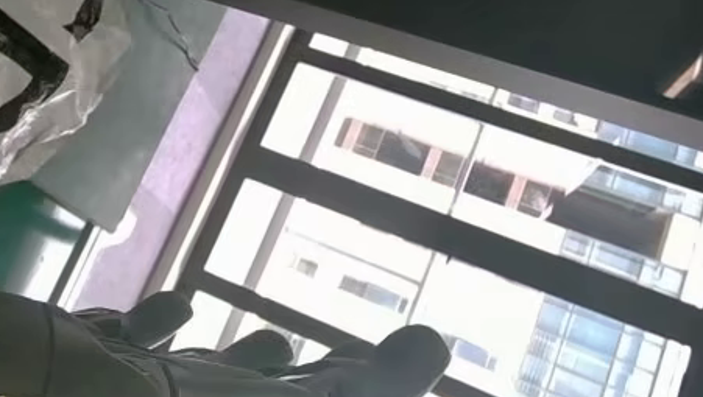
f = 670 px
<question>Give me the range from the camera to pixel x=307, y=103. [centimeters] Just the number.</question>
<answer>220.1</answer>
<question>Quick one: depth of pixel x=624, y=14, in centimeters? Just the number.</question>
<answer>36.3</answer>
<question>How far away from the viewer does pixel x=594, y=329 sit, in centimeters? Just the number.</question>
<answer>193.7</answer>
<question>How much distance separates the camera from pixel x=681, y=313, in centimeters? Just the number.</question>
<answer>191.0</answer>
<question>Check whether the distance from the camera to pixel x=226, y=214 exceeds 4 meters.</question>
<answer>no</answer>
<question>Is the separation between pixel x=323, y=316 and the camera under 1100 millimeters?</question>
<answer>no</answer>
